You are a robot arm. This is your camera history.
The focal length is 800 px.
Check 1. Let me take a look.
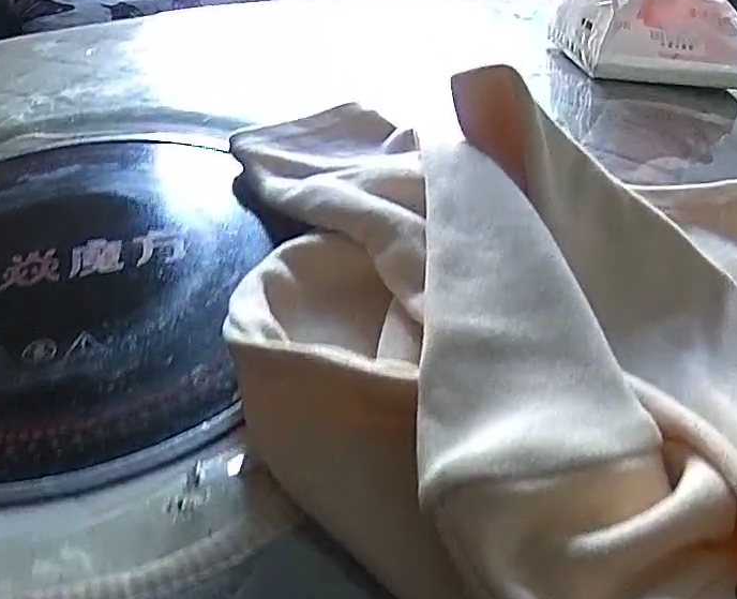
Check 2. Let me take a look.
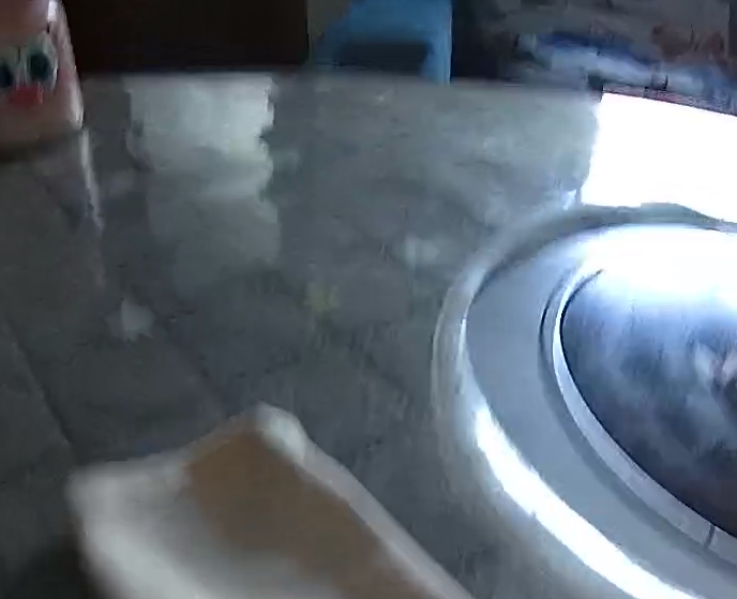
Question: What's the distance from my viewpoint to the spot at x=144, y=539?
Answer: The spot at x=144, y=539 sits 19.2 centimetres from the camera.

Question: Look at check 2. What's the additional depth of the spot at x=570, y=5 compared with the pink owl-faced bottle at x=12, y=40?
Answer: Relative to the pink owl-faced bottle at x=12, y=40, the spot at x=570, y=5 is further back by 118.5 centimetres.

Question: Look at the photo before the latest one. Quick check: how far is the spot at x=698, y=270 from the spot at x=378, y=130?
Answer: The estimated distance from the spot at x=378, y=130 to the spot at x=698, y=270 is 16.9 centimetres.

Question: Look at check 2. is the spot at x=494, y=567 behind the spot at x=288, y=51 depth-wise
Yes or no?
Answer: no

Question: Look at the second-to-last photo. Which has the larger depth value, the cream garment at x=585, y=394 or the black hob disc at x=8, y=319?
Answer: Of the two, the cream garment at x=585, y=394 and the black hob disc at x=8, y=319, the farther is the black hob disc.

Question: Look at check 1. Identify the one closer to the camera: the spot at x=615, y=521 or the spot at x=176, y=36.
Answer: Between the spot at x=176, y=36 and the spot at x=615, y=521, the nearer to the camera turns out to be the spot at x=615, y=521.

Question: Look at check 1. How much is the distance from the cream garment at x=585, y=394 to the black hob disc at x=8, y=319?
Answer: distance from the cream garment at x=585, y=394 to the black hob disc at x=8, y=319 is roughly 20.1 centimetres

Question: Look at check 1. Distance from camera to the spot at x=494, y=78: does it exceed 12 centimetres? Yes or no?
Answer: yes

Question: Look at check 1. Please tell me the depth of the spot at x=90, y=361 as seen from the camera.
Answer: Seen from the camera, the spot at x=90, y=361 lies at a depth of 25.1 centimetres.

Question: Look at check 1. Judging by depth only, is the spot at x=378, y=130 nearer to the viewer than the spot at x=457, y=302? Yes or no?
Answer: no

